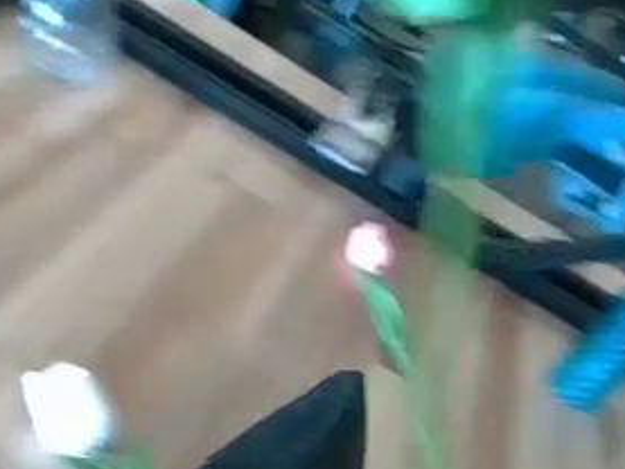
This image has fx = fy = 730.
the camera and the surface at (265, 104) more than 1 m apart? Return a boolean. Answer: false
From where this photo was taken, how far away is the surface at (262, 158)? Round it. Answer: Around 0.70 m.
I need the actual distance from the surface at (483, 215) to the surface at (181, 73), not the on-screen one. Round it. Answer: Roughly 0.34 m.
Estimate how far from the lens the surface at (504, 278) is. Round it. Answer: It's 0.72 m away.
